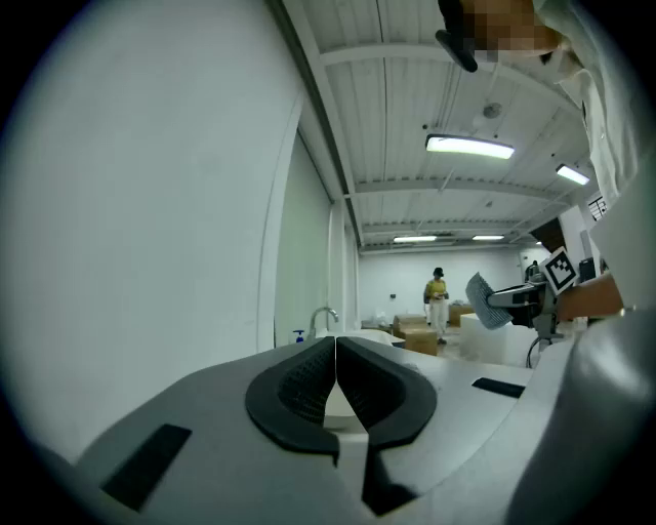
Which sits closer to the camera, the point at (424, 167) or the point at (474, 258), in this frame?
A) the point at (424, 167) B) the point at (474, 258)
A
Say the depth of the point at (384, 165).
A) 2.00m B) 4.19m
A
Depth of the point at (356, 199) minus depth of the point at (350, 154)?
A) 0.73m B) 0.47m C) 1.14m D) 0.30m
A
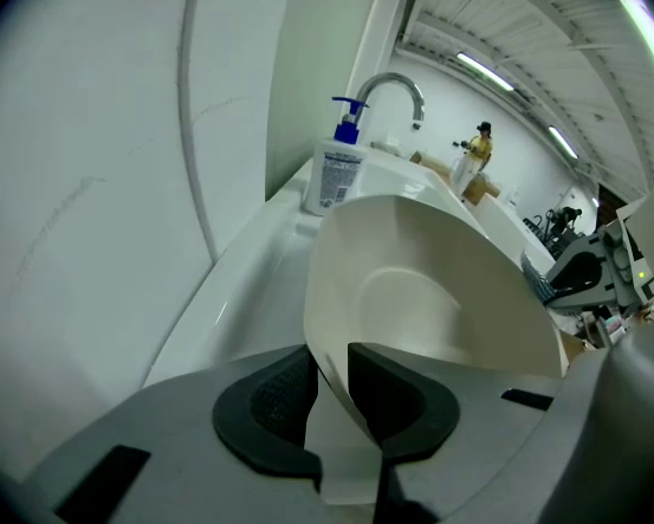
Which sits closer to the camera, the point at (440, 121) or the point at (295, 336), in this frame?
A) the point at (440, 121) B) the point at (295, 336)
B
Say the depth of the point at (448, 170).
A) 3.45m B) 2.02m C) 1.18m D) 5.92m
B
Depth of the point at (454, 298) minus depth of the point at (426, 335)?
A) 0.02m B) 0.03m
B
